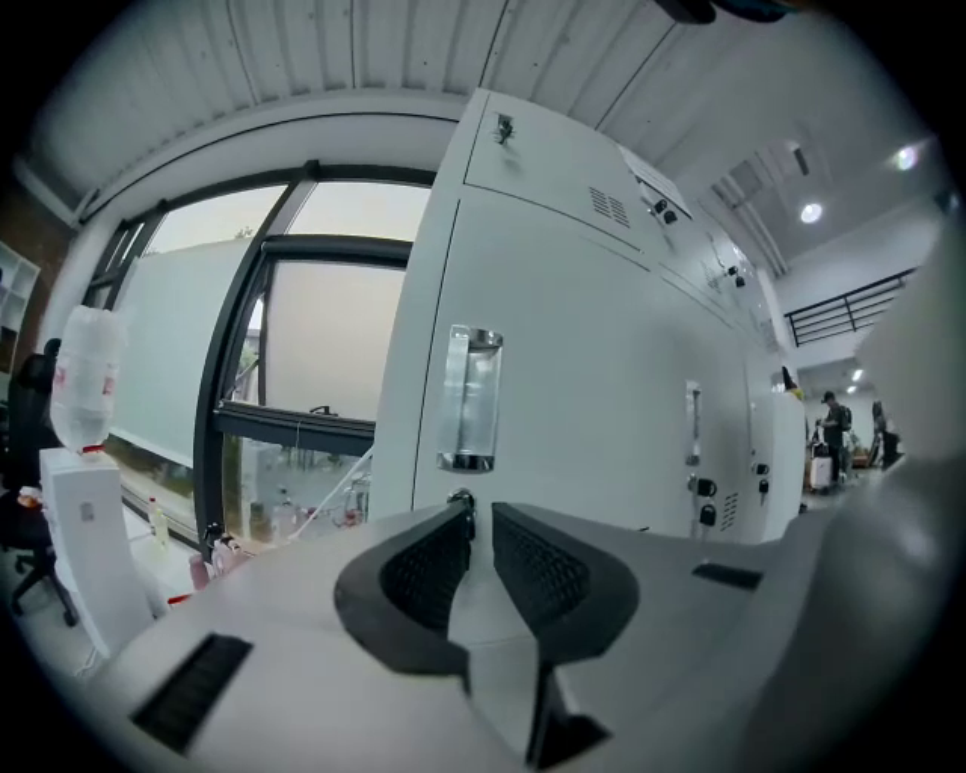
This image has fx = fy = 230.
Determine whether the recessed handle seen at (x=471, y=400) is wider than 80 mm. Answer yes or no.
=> no
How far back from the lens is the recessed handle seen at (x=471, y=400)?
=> Looks like 167 mm.
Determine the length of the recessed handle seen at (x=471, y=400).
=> I make the recessed handle seen at (x=471, y=400) about 110 mm.
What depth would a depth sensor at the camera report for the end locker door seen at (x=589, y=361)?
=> About 199 mm from the camera.
